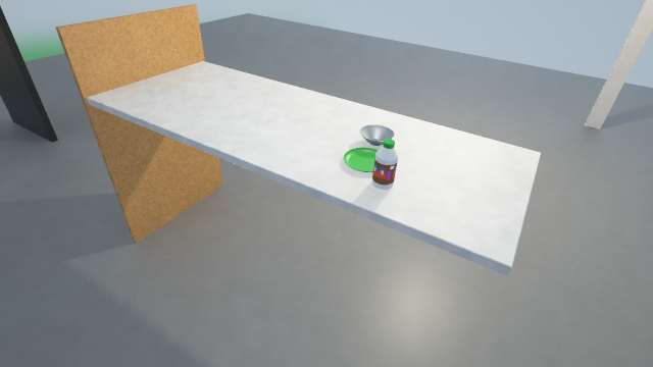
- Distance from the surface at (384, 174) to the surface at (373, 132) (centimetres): 31
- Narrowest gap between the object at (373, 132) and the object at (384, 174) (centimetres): 15
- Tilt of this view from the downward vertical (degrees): 55
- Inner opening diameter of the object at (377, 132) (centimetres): 11
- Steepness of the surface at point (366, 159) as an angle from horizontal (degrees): 0
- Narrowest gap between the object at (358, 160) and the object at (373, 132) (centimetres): 2
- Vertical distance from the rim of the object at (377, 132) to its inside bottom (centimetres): 4
